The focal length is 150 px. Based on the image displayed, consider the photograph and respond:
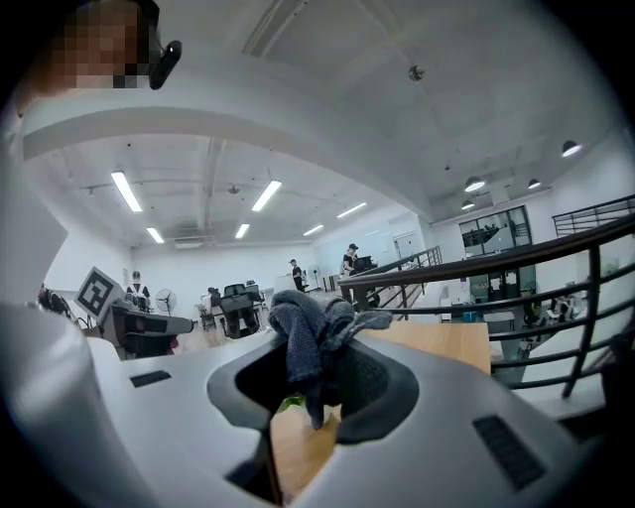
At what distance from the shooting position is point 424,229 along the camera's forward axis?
4.36 meters

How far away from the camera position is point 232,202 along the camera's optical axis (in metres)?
3.80

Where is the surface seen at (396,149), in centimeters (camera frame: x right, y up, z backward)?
(177.0, 241.4, -269.5)

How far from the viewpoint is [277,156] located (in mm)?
2682

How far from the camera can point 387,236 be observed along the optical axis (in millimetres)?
4927

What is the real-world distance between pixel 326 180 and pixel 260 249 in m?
3.76

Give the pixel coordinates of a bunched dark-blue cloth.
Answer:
[311, 332]

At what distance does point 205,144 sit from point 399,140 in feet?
11.65

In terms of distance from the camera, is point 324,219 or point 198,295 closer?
point 198,295

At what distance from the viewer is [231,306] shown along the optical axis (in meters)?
1.85

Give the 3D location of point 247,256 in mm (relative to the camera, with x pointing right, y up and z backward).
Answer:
(-2743, 23, -5585)

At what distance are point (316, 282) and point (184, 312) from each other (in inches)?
204.97

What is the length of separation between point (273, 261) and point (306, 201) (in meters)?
2.80

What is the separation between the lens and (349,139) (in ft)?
4.89

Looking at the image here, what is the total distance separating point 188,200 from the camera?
2932 mm

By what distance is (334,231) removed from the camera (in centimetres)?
615.0

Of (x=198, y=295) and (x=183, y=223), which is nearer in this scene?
(x=183, y=223)

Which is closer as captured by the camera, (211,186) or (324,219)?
(211,186)
